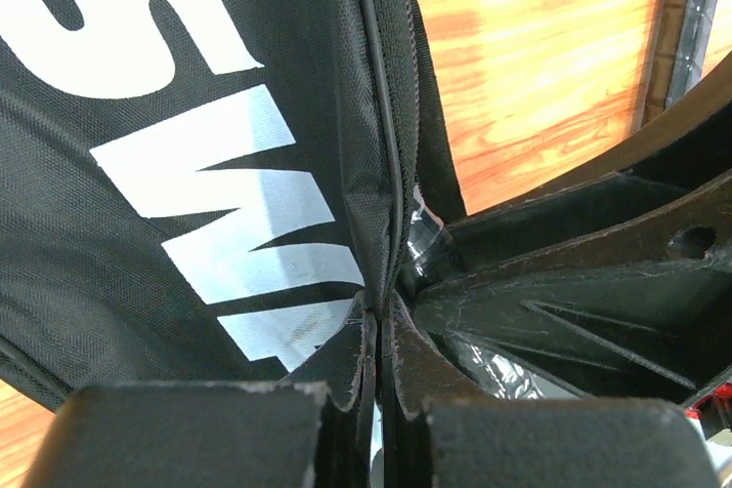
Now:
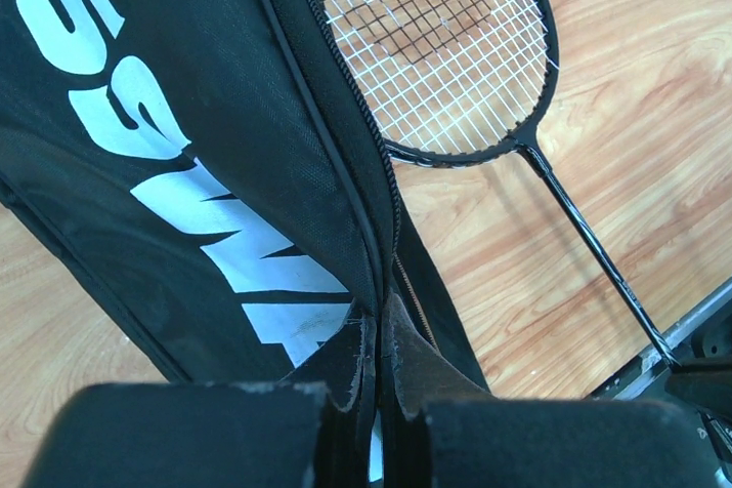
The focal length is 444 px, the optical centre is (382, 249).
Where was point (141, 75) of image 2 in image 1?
out of view
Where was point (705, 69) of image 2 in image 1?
out of view
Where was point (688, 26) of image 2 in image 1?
out of view
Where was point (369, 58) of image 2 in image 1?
out of view
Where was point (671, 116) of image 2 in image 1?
out of view
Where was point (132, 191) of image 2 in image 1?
out of view
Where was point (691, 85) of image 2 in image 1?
out of view
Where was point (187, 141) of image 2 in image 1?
out of view
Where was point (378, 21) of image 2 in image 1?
out of view
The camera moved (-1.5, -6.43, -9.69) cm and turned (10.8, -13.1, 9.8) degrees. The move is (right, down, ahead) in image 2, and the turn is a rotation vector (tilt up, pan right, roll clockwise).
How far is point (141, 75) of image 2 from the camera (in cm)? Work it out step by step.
Same point in image 1: out of view, so can't triangulate
Depth by eye: about 19.6 cm
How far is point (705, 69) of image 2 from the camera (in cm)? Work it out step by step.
Same point in image 1: out of view, so can't triangulate
Depth by eye: about 35.5 cm
